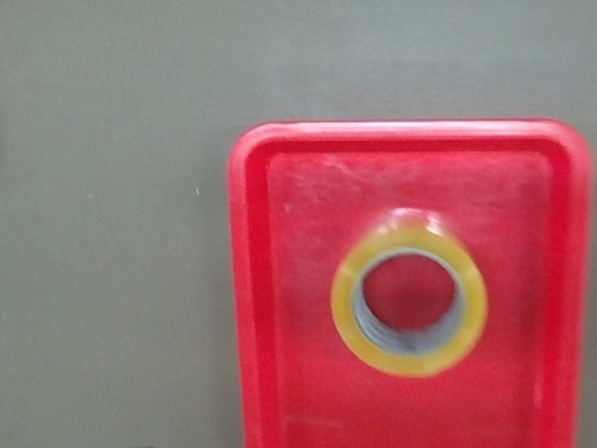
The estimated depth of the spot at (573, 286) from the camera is 42.2 cm.
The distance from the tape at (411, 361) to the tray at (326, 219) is 13.0 cm.
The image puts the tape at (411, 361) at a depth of 42.4 cm.
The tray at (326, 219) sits 47.3 cm from the camera.
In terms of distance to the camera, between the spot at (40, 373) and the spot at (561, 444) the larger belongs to the spot at (40, 373).
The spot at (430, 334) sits 45.2 cm from the camera.
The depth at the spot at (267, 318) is 48.5 cm.
